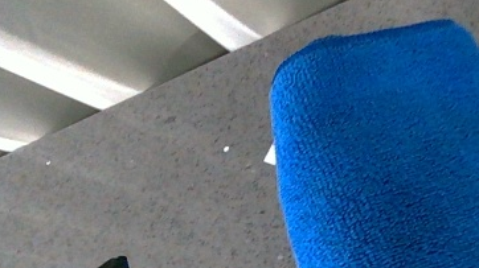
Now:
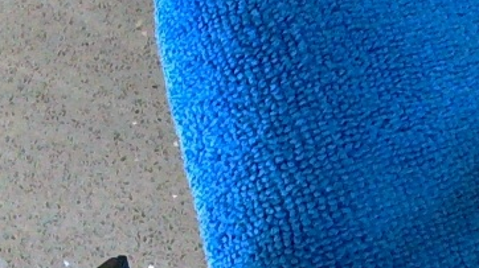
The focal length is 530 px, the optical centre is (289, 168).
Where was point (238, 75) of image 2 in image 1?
[331, 225]
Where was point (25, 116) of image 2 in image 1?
[163, 238]
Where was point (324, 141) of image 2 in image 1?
[383, 262]
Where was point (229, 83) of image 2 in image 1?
[326, 230]
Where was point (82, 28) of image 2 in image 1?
[205, 169]
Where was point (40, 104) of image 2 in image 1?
[174, 228]
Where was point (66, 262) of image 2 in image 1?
out of view
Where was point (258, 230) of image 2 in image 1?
out of view
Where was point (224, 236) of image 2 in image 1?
out of view
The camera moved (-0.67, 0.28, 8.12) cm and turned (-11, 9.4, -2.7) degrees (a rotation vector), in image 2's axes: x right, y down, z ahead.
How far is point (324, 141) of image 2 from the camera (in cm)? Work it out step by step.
Match in image 1: (383, 262)
Lens distortion: small
Corrected for the turn = (383, 262) rotated by (11, -9.4, 2.7) degrees = (292, 161)
Shift in x = 292 - 324 = -32 px
Pixels from centre = 292 - 289 = 3 px
Depth = (focal length * move right - pixels from centre * move ahead) / shift = (530 * (-0.67) - 3 * 8.12) / (-32) = (-355.1 - 24.36) / (-32) = -379.46 / (-32) = 11.9 cm
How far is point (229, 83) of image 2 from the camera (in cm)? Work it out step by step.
Match in image 1: (326, 230)
Lens distortion: small
Corrected for the turn = (326, 230) rotated by (11, -9.4, 2.7) degrees = (238, 127)
Shift in y = 127 - 83 = 44 px
Pixels from centre = 127 - 168 = -41 px
Depth = (focal length * move down - pixels from centre * move ahead) / shift = (530 * 0.28 - (-41) * 8.12) / 44 = (148.4 - (-332.92)) / 44 = 481.32 / 44 = 10.9 cm
